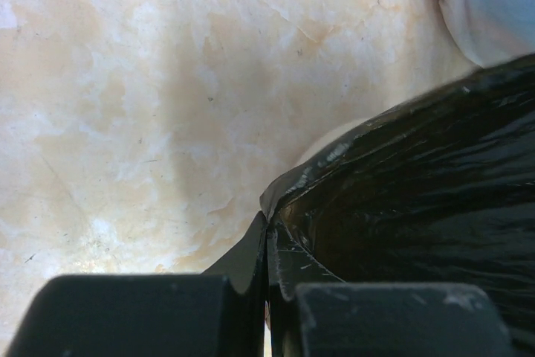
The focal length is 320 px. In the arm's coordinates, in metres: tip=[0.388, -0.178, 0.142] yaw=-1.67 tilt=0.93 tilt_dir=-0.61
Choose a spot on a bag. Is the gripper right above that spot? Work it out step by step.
Bag: at (502, 30)
Going straight down, the gripper lands at: (181, 190)
Offset right in the image ≈ 0.333 m
Offset up in the image ≈ 0.164 m
Image right, in the arm's axes = (cos(yaw), sin(yaw)) = (cos(-1.67), sin(-1.67)) = (-0.099, -0.995)
Image up, in the arm's axes = (-sin(yaw), cos(yaw)) = (0.995, -0.099)
Move = offset right · image right + offset up · image up = 0.333 · (-0.099, -0.995) + 0.164 · (0.995, -0.099) = (0.130, -0.348) m
Target = tip + move = (0.388, -0.178) + (0.130, -0.348) = (0.518, -0.526) m
Length of the move = √(0.130² + (-0.348)²) = 0.371 m
Lined up (within 0.02 m)? 0.371 ≥ 0.02, so no
